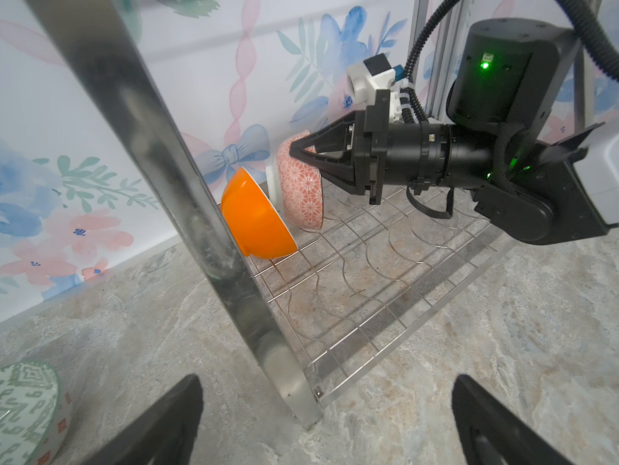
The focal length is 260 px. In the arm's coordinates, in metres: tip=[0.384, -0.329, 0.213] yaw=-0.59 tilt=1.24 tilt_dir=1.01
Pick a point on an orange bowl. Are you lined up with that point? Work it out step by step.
Orange bowl: pixel (264, 239)
Going straight down, the gripper lands at: (349, 461)
Gap right in the image: about -0.079 m
Gap up in the image: about 0.172 m
Image right, in the arm's axes = (cos(yaw), sin(yaw)) = (cos(-0.59), sin(-0.59)) = (0.831, -0.556)
Image up, in the arm's axes = (-sin(yaw), cos(yaw)) = (0.556, 0.831)
Move = gap right * image right + gap up * image up = -0.079 * (0.831, -0.556) + 0.172 * (0.556, 0.831) = (0.030, 0.187) m
Target = tip + move = (0.384, -0.329) + (0.030, 0.187) = (0.414, -0.142) m
Distance to move = sqrt(0.030^2 + 0.187^2) = 0.189 m
Lined up (within 0.02 m)? 0.189 >= 0.02, so no
